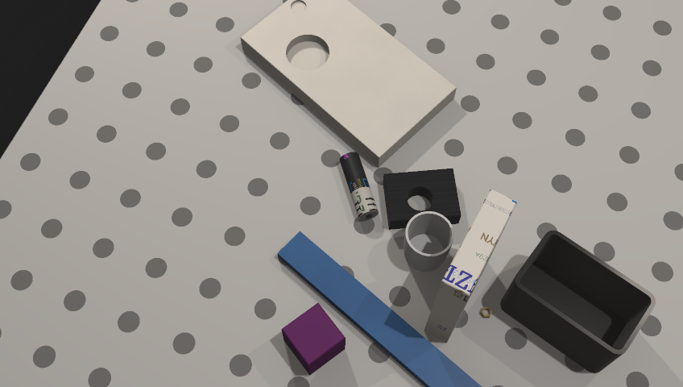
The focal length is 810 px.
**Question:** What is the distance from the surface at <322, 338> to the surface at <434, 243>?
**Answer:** 16.0 cm

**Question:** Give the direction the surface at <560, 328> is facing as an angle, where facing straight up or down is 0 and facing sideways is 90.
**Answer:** 90°

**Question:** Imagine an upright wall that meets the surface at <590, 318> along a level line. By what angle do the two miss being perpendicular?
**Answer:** 0°

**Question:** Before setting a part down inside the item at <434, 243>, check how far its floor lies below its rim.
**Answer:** 4.7 cm

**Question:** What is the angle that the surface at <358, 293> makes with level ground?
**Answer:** 0°

